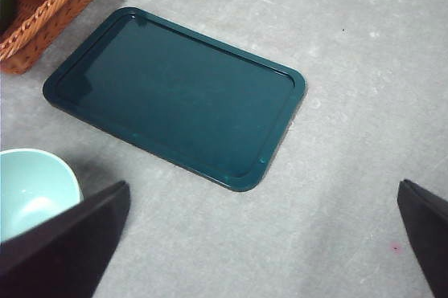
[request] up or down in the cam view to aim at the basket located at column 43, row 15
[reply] up
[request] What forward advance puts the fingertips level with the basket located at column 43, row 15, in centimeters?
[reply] 29.8 centimeters
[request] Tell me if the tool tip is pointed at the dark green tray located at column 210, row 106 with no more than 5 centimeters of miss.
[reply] no
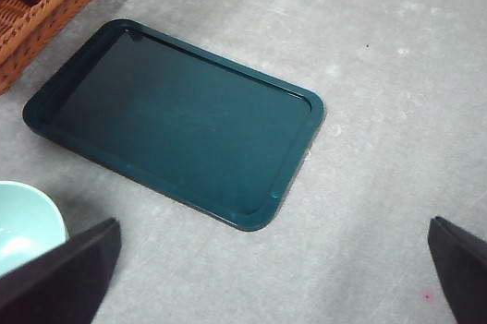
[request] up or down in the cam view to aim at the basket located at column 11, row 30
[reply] up
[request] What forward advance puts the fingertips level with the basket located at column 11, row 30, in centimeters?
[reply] 29.2 centimeters
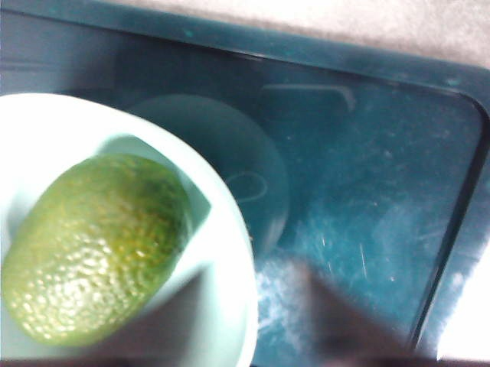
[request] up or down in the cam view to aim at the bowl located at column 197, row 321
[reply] down
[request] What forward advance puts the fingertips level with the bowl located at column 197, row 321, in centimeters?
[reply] 0.9 centimeters
